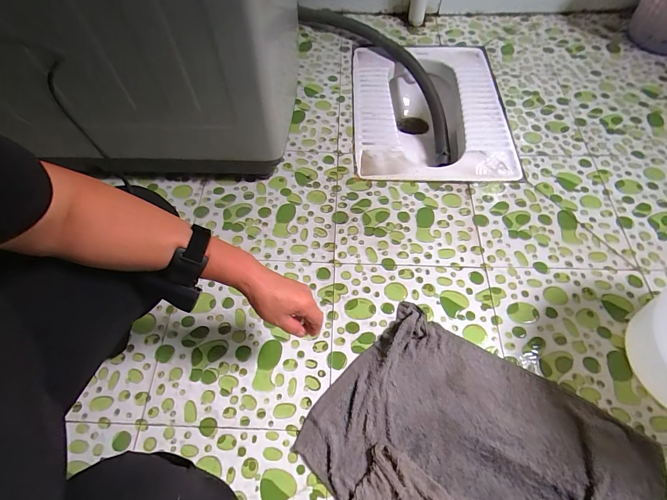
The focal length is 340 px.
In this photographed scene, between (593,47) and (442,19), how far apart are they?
466 millimetres

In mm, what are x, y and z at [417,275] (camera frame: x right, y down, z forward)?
(165, 50, 677)

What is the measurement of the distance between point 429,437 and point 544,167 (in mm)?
660

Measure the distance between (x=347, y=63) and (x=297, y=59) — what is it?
145mm

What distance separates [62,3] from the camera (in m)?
0.44

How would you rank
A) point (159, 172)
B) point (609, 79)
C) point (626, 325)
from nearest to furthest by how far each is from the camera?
point (626, 325) → point (159, 172) → point (609, 79)

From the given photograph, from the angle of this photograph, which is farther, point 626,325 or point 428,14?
point 428,14

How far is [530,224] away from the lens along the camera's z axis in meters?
0.73

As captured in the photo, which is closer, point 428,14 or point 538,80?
point 538,80

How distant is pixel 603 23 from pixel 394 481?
1.48 metres

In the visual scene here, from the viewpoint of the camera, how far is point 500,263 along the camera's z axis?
0.69 meters

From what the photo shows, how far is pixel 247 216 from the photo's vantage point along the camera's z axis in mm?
731

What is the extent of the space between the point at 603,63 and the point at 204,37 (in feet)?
3.72

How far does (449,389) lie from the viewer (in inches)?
22.39

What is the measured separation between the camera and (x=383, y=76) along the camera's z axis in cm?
98.2

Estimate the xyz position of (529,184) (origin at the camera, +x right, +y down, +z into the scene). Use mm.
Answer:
(452, -151, 795)

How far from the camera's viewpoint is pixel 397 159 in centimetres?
83.5

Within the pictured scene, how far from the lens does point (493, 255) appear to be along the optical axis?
70.0 centimetres

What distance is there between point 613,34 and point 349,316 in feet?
4.14

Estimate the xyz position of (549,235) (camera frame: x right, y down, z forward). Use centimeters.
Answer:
(45.2, -3.0, 72.0)

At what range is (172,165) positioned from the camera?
71.8cm

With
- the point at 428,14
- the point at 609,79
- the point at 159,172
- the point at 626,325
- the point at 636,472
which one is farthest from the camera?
the point at 428,14
